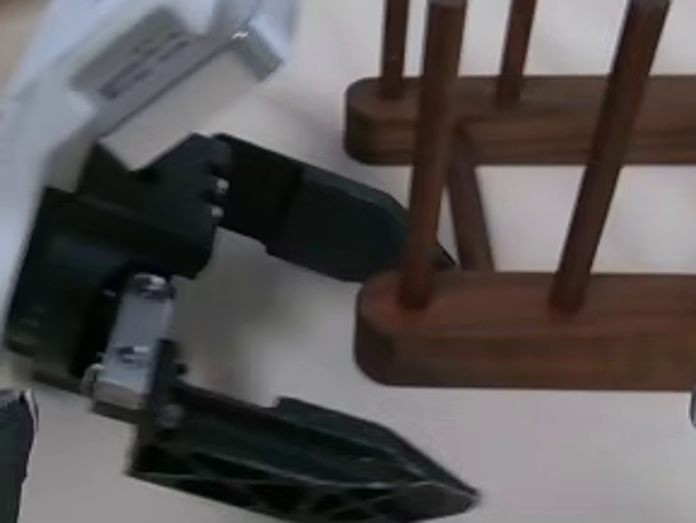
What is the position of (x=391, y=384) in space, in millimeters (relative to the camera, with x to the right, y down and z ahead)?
(11, 31, 237)

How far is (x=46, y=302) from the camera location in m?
0.19

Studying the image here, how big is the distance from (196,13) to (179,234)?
48mm

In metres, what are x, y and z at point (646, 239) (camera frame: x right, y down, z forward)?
(0.087, -0.006, 0.287)

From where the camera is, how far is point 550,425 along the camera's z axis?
232 millimetres

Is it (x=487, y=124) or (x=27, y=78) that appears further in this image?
(x=487, y=124)

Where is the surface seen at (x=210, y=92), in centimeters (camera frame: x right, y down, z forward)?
(-2.4, -3.0, 17.1)

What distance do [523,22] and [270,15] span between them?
0.481ft

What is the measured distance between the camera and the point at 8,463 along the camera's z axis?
9.0 cm

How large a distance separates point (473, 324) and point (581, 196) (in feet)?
0.13

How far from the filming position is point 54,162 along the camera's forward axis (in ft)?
0.59

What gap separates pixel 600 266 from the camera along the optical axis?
279 mm

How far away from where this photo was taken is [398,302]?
235 mm

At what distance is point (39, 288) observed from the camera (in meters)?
0.19

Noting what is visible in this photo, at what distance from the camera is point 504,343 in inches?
9.15

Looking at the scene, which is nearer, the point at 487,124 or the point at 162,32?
the point at 162,32

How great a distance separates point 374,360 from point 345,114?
10.4 cm

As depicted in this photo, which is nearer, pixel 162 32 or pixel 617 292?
pixel 162 32

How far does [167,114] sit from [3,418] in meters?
0.09

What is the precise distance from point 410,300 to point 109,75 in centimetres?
9.6

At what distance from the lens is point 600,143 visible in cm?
20.6
